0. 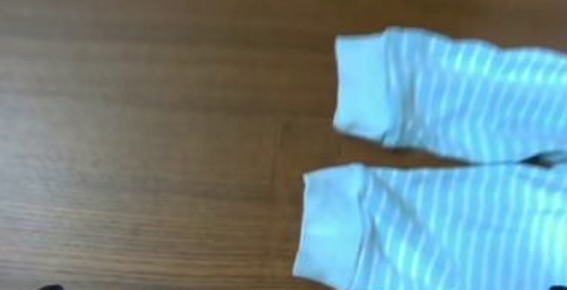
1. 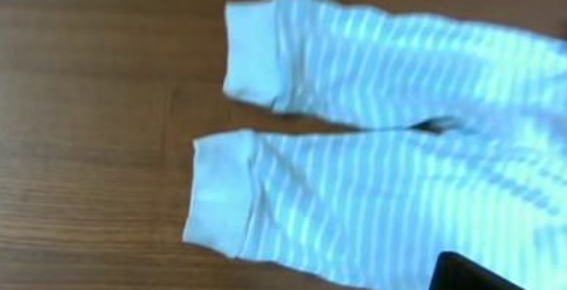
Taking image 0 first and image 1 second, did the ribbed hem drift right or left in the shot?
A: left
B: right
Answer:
A: left
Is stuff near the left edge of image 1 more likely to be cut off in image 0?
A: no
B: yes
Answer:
A: no
